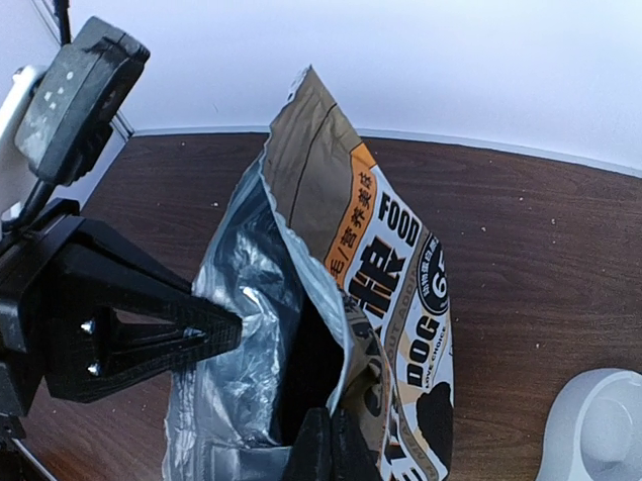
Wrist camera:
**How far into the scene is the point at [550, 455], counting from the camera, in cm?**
25.3 cm

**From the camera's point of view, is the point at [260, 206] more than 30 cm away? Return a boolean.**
False

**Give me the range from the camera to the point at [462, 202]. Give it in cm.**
46.2 cm

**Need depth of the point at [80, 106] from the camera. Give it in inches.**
3.1 in

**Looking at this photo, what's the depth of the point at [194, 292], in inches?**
5.5 in

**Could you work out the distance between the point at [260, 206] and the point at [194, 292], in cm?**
4.8 cm

